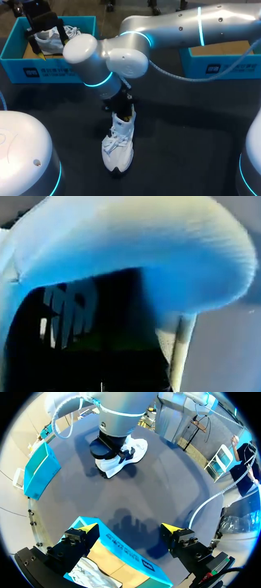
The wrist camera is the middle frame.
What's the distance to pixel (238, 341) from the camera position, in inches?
9.4 in
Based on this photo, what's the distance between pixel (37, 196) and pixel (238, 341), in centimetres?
27.4 cm
